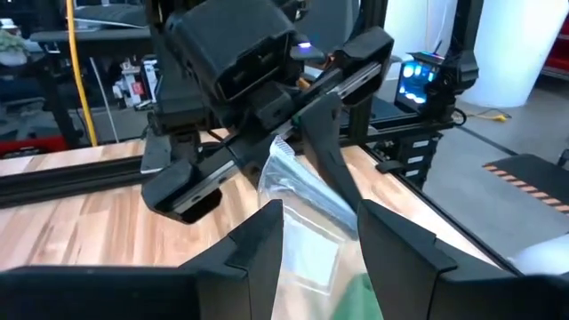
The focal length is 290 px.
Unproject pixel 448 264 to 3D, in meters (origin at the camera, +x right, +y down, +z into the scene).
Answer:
(0.033, 0.021, 0.059)

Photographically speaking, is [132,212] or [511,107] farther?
[511,107]

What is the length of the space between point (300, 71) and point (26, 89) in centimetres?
304.2

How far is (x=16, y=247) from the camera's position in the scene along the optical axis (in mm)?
397

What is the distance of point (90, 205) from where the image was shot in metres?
0.475

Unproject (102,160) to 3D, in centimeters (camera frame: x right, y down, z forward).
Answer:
(-38.1, -0.5, 59.0)

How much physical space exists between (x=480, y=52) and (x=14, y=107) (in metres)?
4.104

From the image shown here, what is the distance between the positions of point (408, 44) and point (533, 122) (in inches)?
51.36

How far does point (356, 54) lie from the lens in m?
0.183

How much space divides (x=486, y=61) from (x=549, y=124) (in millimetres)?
774

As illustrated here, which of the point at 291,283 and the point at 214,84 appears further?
the point at 291,283

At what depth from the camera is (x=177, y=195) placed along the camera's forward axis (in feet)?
0.564

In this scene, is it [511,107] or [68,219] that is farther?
[511,107]

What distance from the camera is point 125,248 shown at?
39.7 centimetres

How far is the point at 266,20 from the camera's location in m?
0.141

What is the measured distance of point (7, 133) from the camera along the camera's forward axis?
232.4cm

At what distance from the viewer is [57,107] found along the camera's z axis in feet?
6.006
